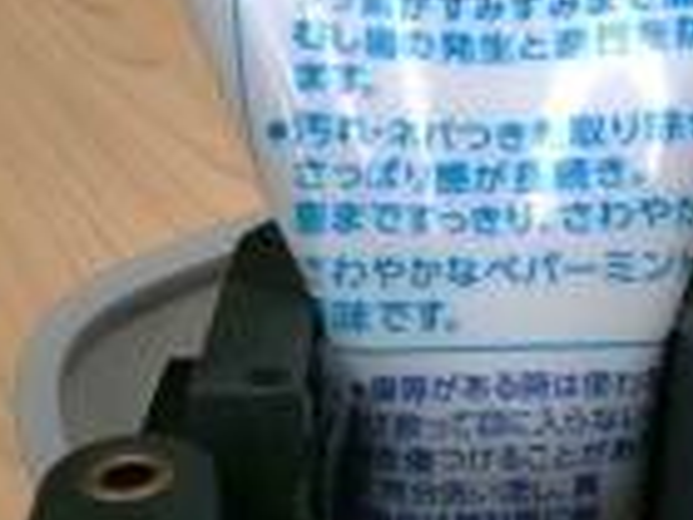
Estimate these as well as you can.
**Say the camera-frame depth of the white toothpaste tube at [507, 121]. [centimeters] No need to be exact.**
About 8 cm.

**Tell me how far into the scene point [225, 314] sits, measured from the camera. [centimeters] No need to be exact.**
About 8 cm.

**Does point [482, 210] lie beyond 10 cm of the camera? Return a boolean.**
False

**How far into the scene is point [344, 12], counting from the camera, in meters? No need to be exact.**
About 0.08 m.

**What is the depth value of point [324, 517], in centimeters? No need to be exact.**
About 8 cm.

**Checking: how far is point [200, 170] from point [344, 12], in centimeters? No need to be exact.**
About 26 cm.

